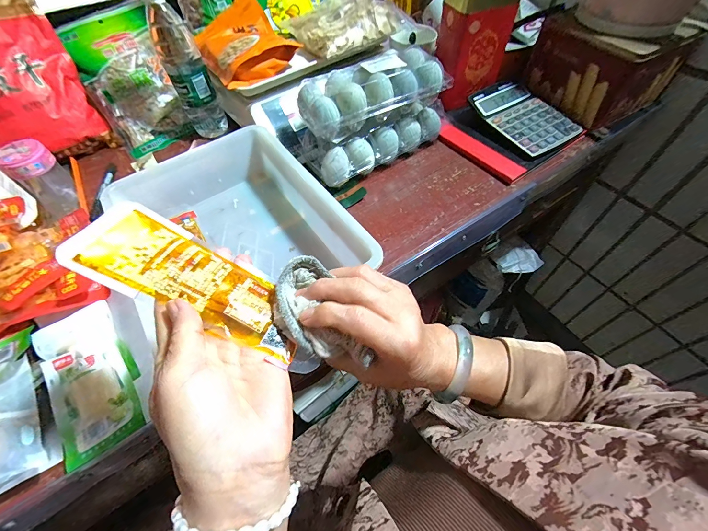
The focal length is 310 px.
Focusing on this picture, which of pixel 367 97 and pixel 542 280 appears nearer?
pixel 367 97

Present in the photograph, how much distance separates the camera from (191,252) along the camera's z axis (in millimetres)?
223

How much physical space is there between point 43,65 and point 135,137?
161 millimetres

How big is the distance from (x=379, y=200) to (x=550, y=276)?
2.758 ft

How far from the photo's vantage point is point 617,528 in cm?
14.8

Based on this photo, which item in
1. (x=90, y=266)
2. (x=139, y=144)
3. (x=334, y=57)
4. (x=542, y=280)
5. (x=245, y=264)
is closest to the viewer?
(x=90, y=266)

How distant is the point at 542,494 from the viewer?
177mm

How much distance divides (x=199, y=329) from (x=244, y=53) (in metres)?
0.482

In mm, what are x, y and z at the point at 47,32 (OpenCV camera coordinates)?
(-522, -396, 531)

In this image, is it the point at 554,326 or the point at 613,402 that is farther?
the point at 554,326

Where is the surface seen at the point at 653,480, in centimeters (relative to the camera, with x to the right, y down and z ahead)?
(15.7, 11.3, 16.4)

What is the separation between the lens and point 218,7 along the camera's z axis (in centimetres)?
59.1

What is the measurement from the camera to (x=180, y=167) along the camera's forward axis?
48.3 centimetres

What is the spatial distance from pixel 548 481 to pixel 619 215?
89.7 cm

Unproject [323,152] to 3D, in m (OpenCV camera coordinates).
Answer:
(-0.047, -0.173, 0.480)

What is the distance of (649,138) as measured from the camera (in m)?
0.611

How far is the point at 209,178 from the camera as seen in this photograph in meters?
0.505

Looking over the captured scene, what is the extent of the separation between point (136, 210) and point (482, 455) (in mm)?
307

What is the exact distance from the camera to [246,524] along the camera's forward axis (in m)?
0.161

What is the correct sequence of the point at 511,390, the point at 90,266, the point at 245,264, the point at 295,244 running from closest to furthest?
the point at 90,266 → the point at 245,264 → the point at 511,390 → the point at 295,244

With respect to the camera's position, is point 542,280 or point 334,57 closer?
point 334,57

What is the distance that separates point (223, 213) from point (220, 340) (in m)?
0.339

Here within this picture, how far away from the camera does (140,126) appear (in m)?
0.601
